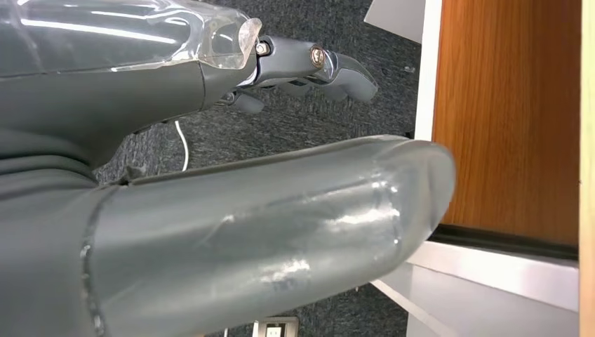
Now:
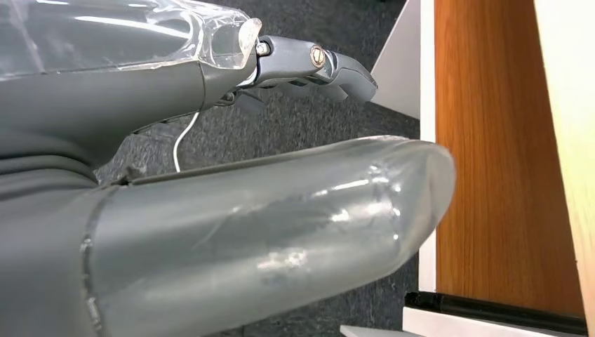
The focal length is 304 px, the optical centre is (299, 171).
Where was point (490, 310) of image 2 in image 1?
[480, 238]
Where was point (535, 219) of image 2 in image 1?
[539, 146]
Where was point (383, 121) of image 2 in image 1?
[388, 48]
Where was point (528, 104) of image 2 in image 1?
[551, 15]
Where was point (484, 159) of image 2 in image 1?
[491, 81]
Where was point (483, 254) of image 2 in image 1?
[479, 183]
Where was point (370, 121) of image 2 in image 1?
[373, 49]
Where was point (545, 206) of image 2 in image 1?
[552, 133]
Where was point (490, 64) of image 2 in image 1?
out of view
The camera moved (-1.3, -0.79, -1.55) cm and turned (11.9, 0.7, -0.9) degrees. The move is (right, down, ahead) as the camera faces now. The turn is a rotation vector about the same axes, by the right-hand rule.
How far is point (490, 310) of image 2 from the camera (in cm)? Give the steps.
In image 1: (480, 238)
Lens distortion: small
Without the rotation = (480, 238) rotated by (-11.9, -0.7, 0.9) degrees = (486, 311)
Shift in x = 486 − 490 = -4 px, too small to triangulate
Depth by eye ≈ 20.1 cm
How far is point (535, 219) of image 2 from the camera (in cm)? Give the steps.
In image 1: (539, 146)
Lens distortion: small
Without the rotation = (539, 146) rotated by (-11.9, -0.7, 0.9) degrees = (534, 213)
Shift in y = 213 − 219 = -6 px, too small to triangulate
Depth by eye ≈ 25.7 cm
